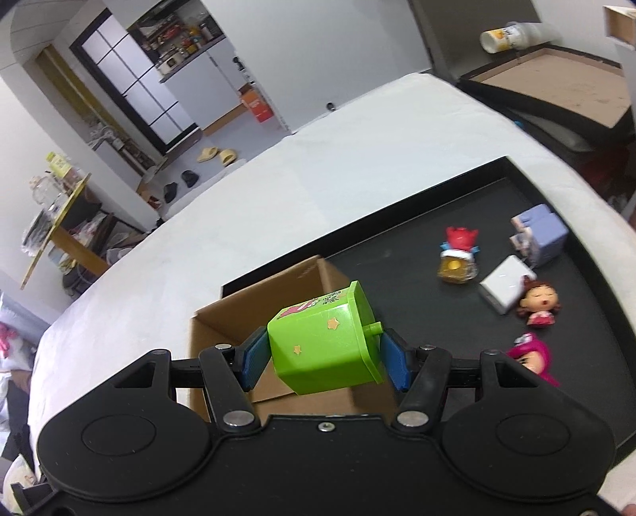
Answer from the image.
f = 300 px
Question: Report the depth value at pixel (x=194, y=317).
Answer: 0.260 m

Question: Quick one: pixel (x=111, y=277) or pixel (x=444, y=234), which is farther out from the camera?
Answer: pixel (x=111, y=277)

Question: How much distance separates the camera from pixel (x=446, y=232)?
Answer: 0.301 m

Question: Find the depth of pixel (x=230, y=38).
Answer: 1.027 m

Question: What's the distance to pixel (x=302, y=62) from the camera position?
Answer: 1.193 m

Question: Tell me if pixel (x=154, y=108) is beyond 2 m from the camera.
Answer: yes

